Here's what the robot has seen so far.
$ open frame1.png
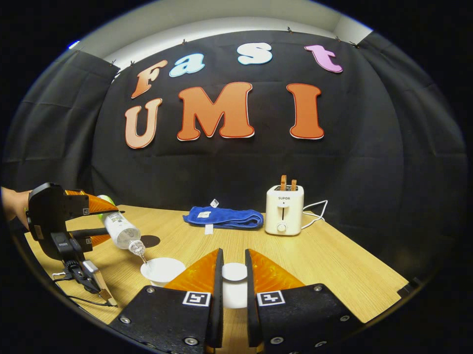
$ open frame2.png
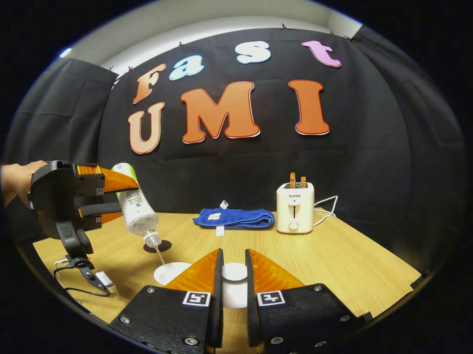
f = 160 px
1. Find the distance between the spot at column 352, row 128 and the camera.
It's roughly 51.0 cm from the lens.
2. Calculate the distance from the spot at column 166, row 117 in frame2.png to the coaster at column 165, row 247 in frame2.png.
It comes to 71.2 cm.
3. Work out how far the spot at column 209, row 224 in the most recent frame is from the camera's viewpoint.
Roughly 58.3 cm.
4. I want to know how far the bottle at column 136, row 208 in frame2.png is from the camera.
It's about 20.6 cm away.
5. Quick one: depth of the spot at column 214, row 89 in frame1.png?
65.8 cm from the camera.
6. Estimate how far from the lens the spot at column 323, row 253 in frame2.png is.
It's roughly 30.4 cm from the lens.
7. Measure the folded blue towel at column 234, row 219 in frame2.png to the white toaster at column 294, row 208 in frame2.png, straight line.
The distance is about 24.6 cm.
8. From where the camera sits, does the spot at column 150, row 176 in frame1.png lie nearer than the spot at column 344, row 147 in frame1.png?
no
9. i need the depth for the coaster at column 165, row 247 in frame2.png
It's roughly 40.7 cm from the lens.
